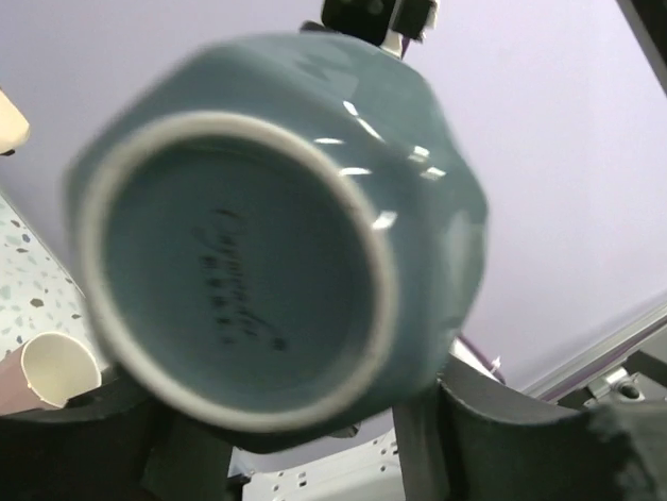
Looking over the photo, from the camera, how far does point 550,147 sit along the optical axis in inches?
25.57

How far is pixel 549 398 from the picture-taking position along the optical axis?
698 mm

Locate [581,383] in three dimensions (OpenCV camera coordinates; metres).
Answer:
(0.424, 0.227, 0.692)

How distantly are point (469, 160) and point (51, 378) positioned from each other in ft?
2.025

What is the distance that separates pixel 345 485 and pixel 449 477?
0.394 metres

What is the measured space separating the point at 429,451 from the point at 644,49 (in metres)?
0.788

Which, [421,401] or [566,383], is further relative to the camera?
[566,383]

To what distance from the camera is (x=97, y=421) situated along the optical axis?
58mm

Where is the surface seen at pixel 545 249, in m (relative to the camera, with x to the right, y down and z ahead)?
(0.351, -0.002, 0.677)

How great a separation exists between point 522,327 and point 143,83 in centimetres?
74.4

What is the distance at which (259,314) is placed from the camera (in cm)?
7.2

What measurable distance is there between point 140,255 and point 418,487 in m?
0.081

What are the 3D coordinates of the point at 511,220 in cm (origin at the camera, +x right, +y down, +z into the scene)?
(29.1, -4.9, 67.1)

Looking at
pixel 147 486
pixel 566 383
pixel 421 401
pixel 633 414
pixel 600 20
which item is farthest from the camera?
pixel 566 383

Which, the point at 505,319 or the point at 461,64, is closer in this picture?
the point at 461,64

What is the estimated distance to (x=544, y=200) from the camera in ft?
2.178

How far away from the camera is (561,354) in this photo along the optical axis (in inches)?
27.82

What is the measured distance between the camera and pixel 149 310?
0.073 m

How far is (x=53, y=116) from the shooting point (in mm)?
674

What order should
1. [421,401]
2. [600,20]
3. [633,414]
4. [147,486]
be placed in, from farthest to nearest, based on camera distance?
1. [600,20]
2. [421,401]
3. [147,486]
4. [633,414]

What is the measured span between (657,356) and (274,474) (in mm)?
720

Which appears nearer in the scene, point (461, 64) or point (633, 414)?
point (633, 414)

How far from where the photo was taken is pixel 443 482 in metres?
0.076
